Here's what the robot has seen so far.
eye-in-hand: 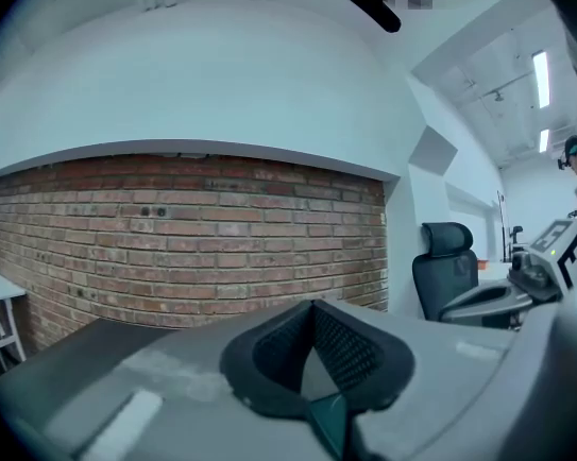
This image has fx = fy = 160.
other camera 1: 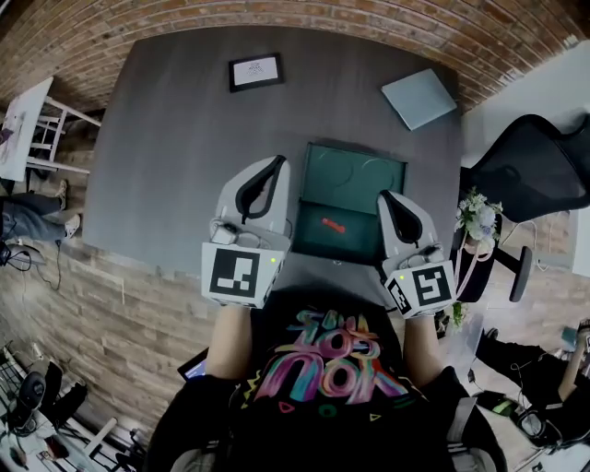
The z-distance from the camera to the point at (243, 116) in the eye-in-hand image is 477 mm.
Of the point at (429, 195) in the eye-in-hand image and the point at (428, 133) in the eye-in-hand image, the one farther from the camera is the point at (429, 195) in the eye-in-hand image.
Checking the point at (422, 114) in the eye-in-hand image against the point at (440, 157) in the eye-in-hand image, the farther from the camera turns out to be the point at (440, 157) in the eye-in-hand image.
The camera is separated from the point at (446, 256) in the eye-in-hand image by 512 mm.
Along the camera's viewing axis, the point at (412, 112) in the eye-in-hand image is 521 mm out.
